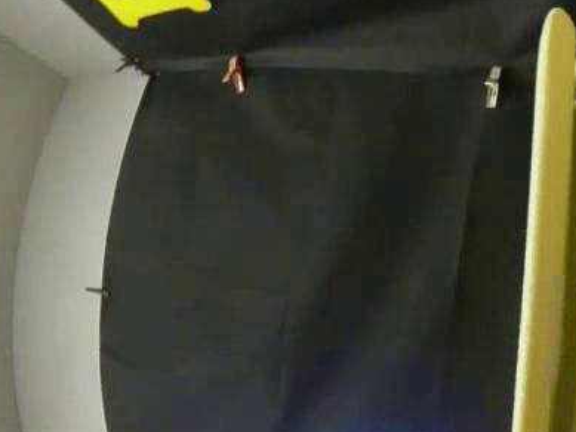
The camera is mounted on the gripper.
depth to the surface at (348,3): 108.0 centimeters
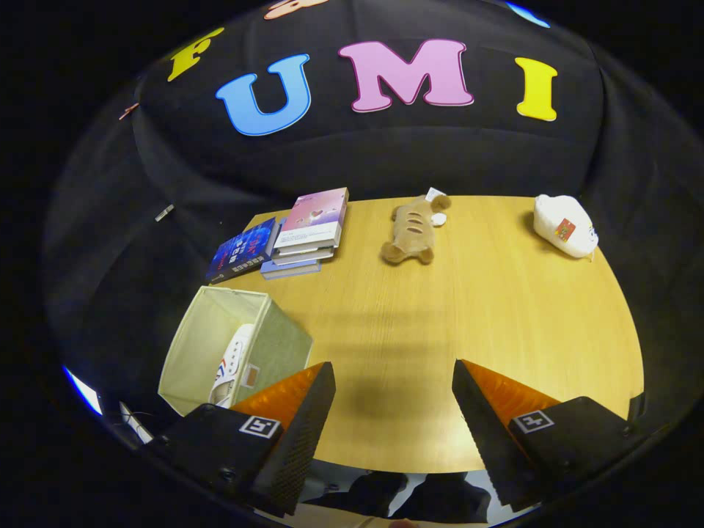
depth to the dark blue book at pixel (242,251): 66.1 centimeters
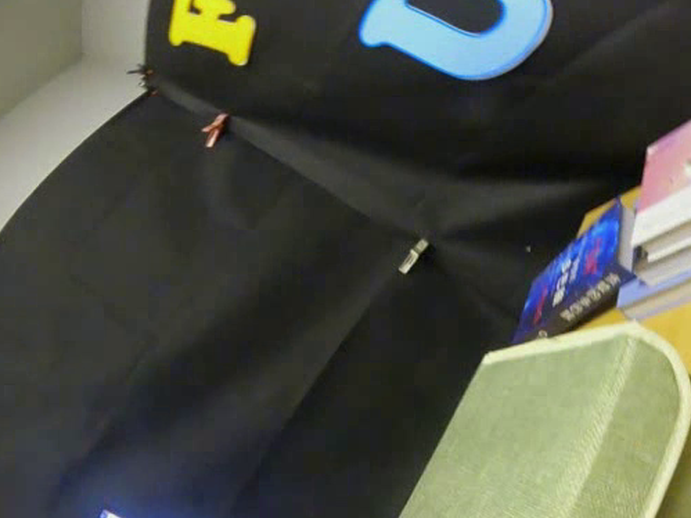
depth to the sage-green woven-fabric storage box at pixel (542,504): 17.6 centimeters
